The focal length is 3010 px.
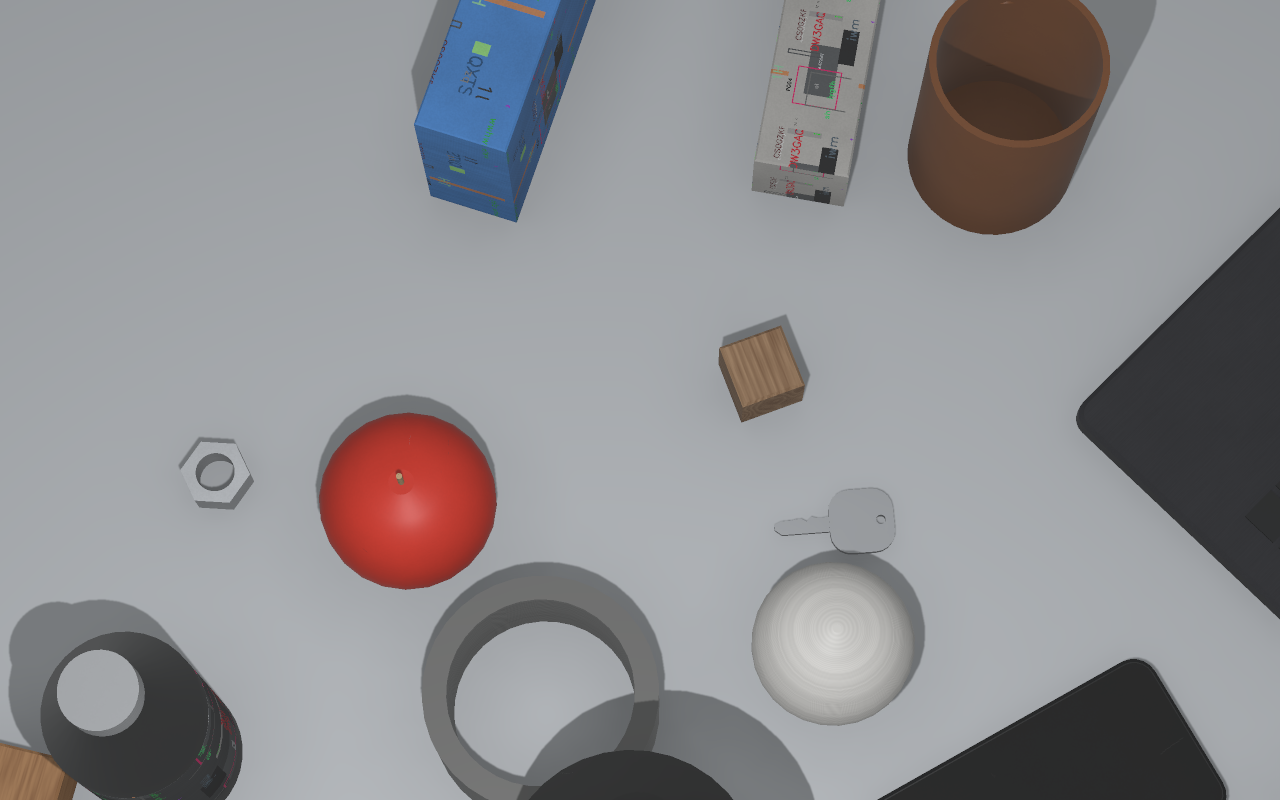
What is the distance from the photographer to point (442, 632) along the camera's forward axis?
1.22 metres

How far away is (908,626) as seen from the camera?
1217 mm

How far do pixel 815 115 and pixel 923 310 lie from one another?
0.319 feet

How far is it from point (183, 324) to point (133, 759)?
24.4cm

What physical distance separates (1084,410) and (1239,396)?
0.07 m

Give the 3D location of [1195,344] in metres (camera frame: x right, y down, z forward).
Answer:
(0.237, -0.024, 1.283)

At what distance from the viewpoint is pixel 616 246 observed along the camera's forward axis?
4.296 ft

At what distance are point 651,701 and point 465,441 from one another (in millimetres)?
132

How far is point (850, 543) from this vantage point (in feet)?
4.17

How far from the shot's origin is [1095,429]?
127.4 cm

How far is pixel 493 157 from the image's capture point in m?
1.24

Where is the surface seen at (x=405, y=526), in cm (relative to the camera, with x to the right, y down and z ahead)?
(-9.4, 5.1, 121.2)

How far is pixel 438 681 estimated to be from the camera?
1.21 metres

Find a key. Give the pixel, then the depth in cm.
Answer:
(850, 522), 127.4 cm

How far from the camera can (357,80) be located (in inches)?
52.37
